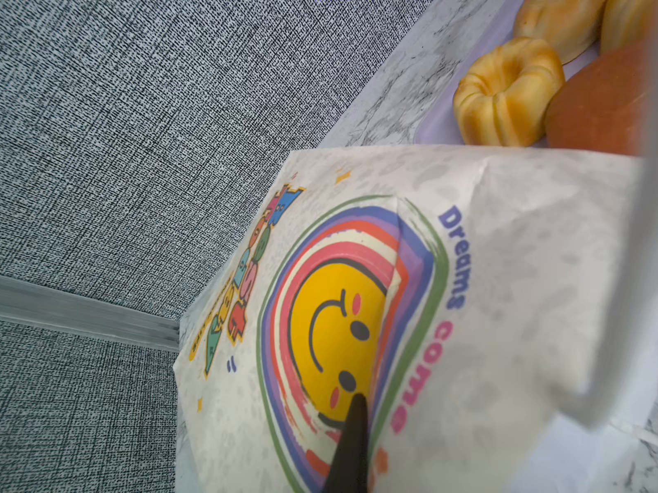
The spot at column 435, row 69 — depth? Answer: Around 13.7 inches.
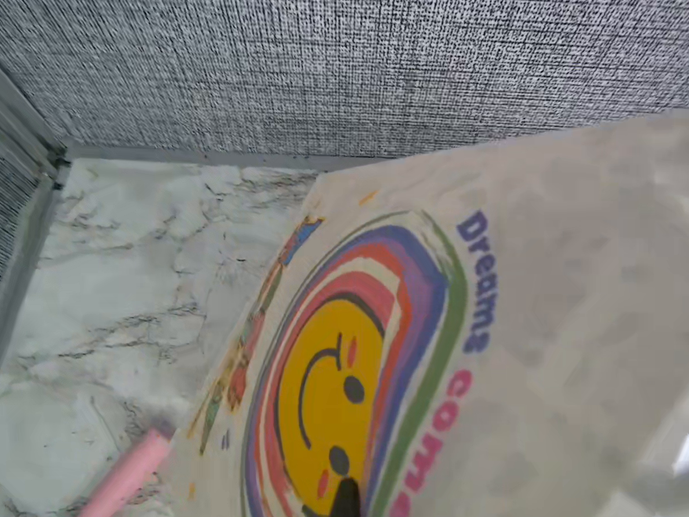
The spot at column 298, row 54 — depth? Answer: Around 15.2 inches.
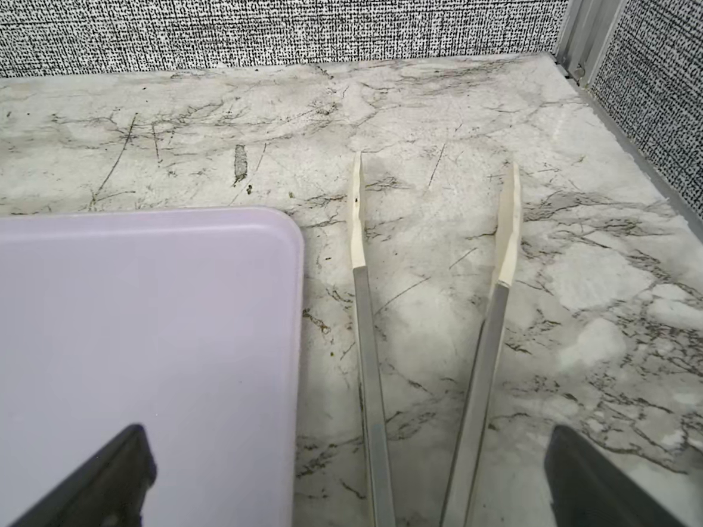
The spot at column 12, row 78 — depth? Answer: Around 14.9 inches.
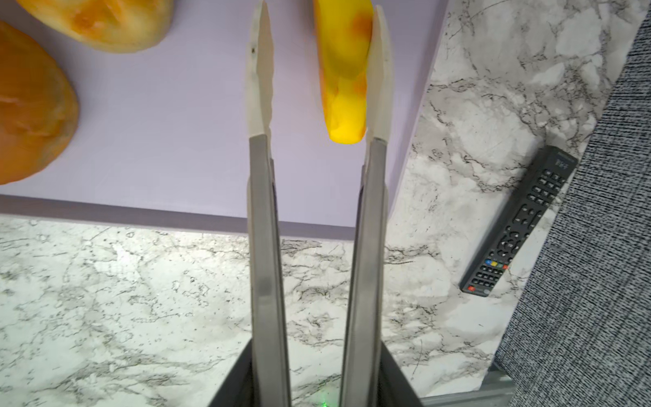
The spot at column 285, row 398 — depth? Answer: Around 2.8 inches.
